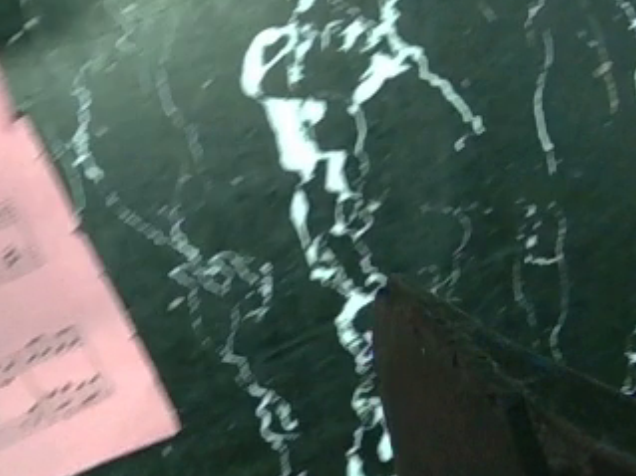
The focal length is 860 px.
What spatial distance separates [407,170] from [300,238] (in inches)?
1.64

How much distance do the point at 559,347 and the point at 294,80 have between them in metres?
0.178

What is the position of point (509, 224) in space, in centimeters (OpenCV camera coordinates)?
(6.7, -0.5, 32.2)

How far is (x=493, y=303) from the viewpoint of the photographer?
1.109ft

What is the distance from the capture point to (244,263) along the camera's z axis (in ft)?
0.909

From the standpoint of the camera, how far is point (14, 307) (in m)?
0.246

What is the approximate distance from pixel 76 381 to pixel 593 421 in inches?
8.15

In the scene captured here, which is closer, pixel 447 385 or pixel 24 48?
pixel 447 385

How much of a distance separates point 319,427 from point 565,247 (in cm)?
11.4

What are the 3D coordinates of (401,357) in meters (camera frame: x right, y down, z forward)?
(0.012, 0.018, 0.134)

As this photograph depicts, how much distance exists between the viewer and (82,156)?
23.4 centimetres

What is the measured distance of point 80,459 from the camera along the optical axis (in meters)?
0.282

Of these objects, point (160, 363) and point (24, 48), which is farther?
point (160, 363)

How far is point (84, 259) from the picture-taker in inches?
9.82

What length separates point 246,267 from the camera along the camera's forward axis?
0.278m

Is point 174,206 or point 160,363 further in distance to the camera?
point 160,363

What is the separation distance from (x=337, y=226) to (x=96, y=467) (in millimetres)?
116

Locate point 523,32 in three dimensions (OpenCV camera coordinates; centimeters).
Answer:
(6.4, -6.6, 28.4)

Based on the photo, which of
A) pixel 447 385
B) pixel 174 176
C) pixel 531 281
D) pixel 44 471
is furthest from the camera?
pixel 531 281

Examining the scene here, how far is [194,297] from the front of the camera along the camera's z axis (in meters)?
0.275

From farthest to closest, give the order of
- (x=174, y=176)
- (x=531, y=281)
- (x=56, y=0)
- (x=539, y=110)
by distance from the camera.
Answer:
(x=531, y=281)
(x=539, y=110)
(x=174, y=176)
(x=56, y=0)

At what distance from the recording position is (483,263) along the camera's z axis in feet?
1.068

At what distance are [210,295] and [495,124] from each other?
0.362 ft
